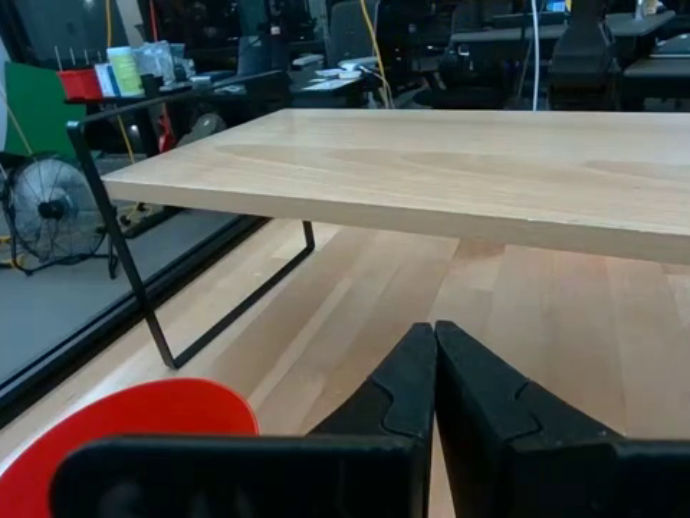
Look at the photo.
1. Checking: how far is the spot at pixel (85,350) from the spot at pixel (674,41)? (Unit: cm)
About 149.6 cm, straight-line.
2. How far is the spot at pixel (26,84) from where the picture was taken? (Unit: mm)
It's roughly 3194 mm from the lens.
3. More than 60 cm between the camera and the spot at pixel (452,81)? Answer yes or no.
Yes
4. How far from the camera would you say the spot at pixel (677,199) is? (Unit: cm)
It's about 17.4 cm away.
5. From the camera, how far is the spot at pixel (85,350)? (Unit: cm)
The camera is 38.7 cm from the spot at pixel (85,350).
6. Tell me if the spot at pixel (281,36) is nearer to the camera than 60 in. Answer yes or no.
No
